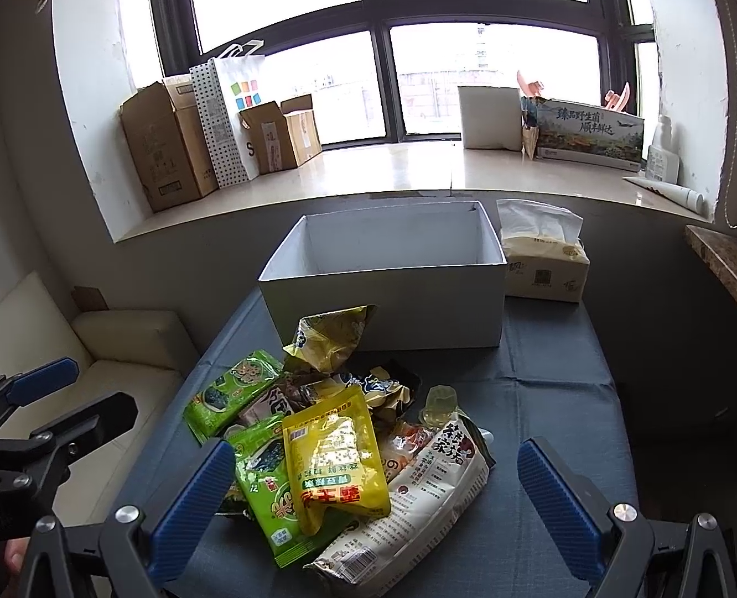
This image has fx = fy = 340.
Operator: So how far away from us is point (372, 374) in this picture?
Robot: Around 35cm.
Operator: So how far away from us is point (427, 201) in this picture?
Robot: Around 57cm.
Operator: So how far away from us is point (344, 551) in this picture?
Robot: Around 19cm.
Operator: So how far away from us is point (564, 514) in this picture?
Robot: Around 7cm.
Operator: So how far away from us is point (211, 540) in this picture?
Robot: Around 25cm.
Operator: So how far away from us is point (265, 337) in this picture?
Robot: Around 50cm.
